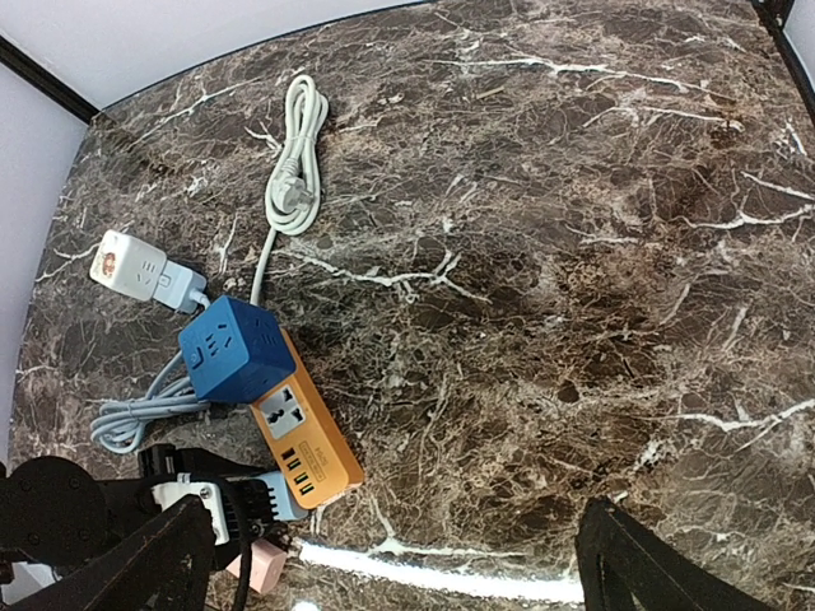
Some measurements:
- When the gripper slides sideways to push the white adapter, which side of the gripper leads, left or right, from the camera's view?
- Left.
- For the quickest grab of the blue cube socket, should the gripper parked at the left or right edge of the picture be used?
- Left.
- For a grab at the centre of this view, which way should the robot correct to get the white adapter, right or left?
- Left.
